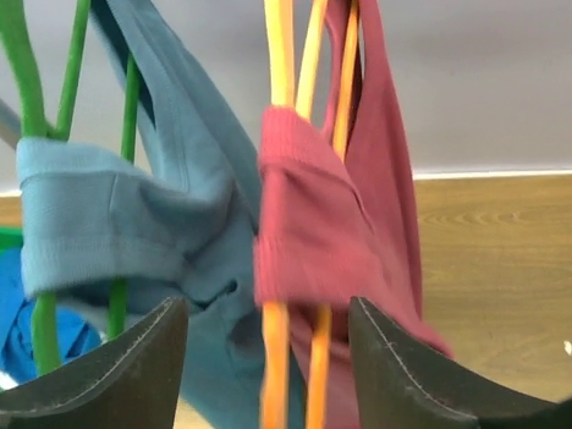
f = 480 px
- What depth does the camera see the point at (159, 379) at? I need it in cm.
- 11.3cm
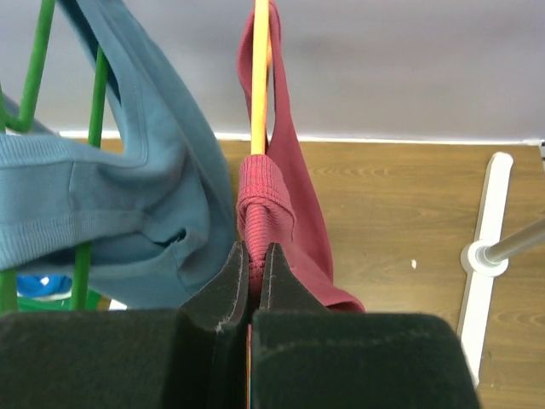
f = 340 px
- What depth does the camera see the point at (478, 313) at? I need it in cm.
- 47.9cm
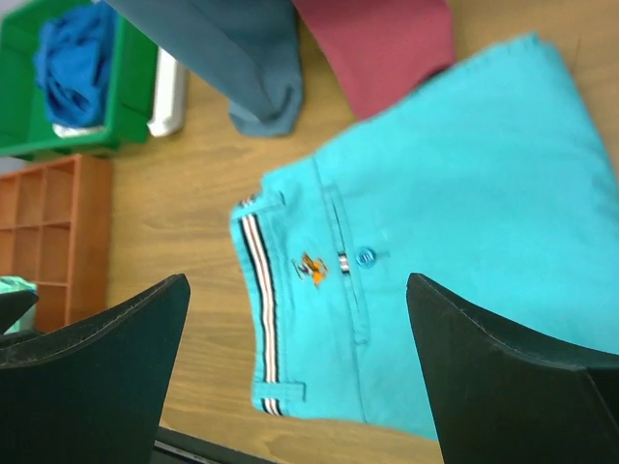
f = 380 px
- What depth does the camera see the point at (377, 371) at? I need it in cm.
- 28.7cm
